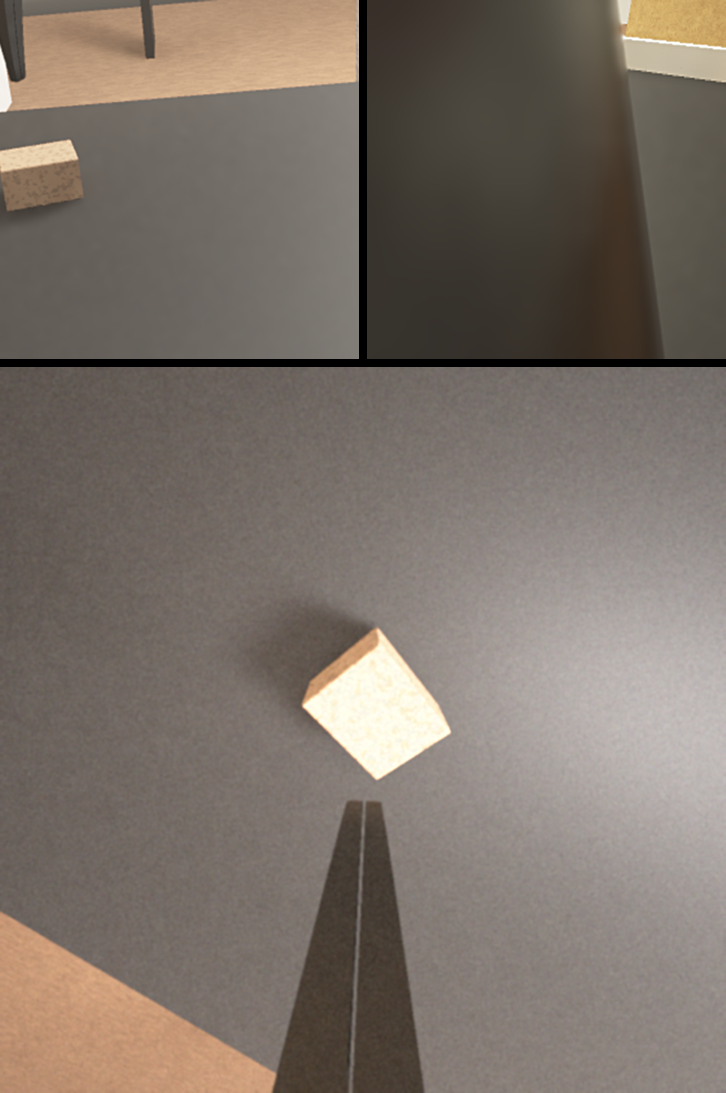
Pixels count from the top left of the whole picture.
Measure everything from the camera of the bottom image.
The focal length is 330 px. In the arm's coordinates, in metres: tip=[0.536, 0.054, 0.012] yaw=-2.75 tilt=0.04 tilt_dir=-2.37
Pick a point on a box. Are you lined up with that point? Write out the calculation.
Box: at (375, 706)
Going straight down, the gripper lands at: (363, 719)
Offset right in the picture ≈ 0.006 m
Offset up in the picture ≈ 0.008 m
Picture right, in the arm's axes = (cos(yaw), sin(yaw)) = (cos(-2.75), sin(-2.75)) = (-0.924, -0.382)
Picture up, in the arm's axes = (-sin(yaw), cos(yaw)) = (0.382, -0.924)
Move = offset right × picture right + offset up × picture up = 0.006 × (-0.924, -0.382) + 0.008 × (0.382, -0.924) = (-0.002, -0.010) m
Target = tip + move = (0.536, 0.054) + (-0.002, -0.010) = (0.534, 0.044) m
Distance to move = √((-0.002)² + (-0.010)²) = 0.010 m
Lined up (within 0.02 m)? 0.010 < 0.02, so yes
